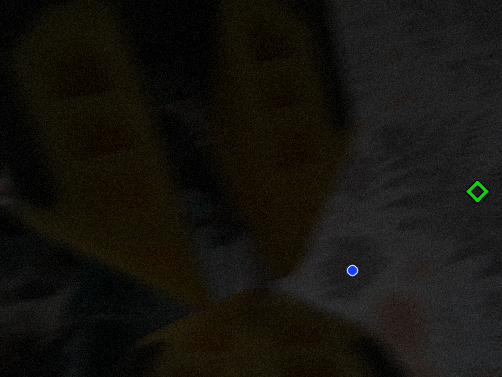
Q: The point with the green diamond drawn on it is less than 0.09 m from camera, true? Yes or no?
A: No.
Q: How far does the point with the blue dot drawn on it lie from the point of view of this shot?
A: 0.260 m.
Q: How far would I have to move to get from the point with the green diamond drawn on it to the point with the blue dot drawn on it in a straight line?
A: 0.110 m.
